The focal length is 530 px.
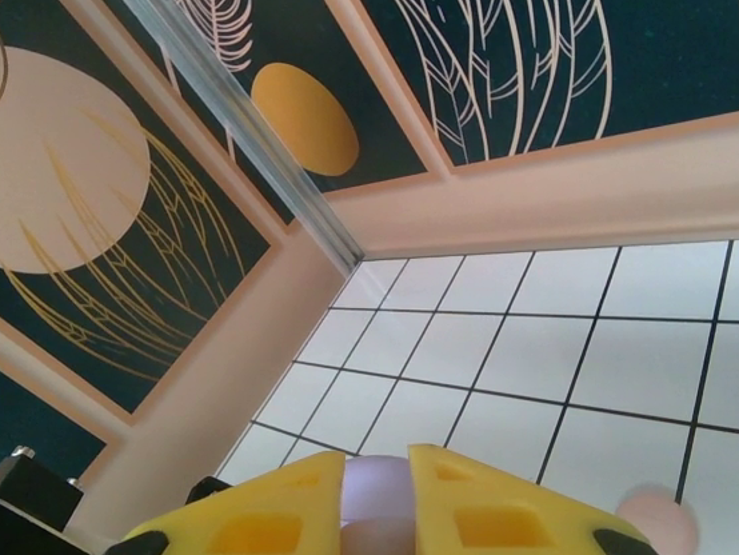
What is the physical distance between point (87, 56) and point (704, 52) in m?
0.65

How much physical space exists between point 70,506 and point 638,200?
56.7 cm

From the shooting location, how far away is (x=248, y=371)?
0.77 meters

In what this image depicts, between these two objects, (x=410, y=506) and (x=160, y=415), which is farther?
(x=160, y=415)

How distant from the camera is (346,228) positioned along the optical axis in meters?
0.87

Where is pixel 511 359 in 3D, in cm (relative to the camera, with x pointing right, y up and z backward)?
(14.4, -8.3, -53.4)

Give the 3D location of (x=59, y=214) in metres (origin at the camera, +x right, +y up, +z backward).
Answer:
(-0.363, 0.074, -0.611)

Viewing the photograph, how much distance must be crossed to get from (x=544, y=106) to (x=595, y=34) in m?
0.09

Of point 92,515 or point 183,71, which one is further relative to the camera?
point 183,71

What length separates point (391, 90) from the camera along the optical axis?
611 mm

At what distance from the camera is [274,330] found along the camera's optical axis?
31.84 inches

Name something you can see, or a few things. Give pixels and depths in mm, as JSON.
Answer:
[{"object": "blurry pink blob", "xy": [655, 524], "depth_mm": 343}, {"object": "worktop", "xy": [580, 358], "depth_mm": 490}]

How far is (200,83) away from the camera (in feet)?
2.37

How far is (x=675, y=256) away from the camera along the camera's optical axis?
0.51 meters

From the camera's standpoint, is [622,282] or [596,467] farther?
[622,282]

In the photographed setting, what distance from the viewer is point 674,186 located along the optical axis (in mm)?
519

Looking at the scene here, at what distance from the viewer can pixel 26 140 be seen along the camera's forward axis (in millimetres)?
588

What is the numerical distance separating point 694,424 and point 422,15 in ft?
1.43
